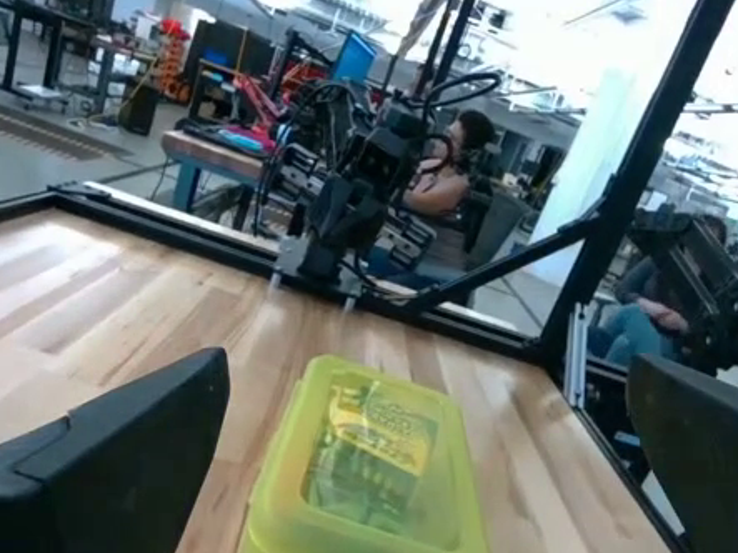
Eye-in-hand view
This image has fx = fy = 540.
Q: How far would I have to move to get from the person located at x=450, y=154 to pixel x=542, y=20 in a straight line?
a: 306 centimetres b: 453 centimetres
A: b
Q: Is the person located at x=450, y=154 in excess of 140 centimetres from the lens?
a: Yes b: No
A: b
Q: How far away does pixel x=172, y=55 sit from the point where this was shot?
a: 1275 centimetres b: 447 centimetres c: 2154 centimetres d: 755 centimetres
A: b
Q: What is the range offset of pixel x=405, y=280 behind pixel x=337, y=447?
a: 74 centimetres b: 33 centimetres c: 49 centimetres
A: c
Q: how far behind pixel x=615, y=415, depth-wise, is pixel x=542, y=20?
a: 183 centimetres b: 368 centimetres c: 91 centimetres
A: b
